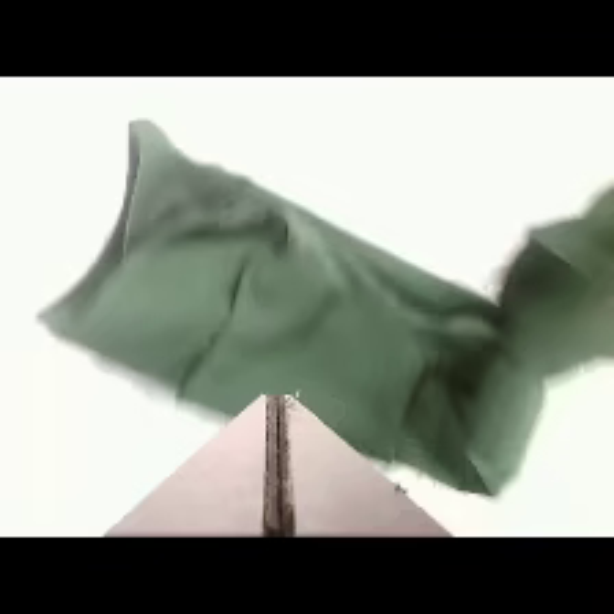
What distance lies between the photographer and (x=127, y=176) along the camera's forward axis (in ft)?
1.34

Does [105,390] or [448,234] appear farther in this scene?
[448,234]

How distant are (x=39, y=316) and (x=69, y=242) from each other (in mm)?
48

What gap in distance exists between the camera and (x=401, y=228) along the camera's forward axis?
52.4 cm

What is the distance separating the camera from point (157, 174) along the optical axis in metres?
0.41

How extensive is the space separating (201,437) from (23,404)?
4.37 inches

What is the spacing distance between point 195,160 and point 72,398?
171mm

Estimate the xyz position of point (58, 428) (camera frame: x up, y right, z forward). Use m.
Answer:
(-0.066, -0.134, 0.388)

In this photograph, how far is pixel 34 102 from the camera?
1.262 ft

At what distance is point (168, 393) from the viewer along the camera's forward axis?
418 millimetres

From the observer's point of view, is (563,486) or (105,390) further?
(563,486)

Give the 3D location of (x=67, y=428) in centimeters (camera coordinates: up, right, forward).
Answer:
(-6.6, -13.0, 39.0)

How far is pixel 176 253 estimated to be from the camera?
411mm

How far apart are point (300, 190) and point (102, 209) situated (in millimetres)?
143

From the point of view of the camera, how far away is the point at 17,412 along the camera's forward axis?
37.7 centimetres

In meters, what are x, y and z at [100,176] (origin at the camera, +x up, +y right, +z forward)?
(0.087, -0.115, 0.405)

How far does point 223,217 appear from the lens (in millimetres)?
426

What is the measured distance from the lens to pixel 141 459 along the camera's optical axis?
41.0 cm

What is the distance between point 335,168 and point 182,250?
0.15 m

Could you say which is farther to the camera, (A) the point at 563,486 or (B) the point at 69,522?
(A) the point at 563,486

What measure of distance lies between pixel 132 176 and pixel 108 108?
0.146 feet
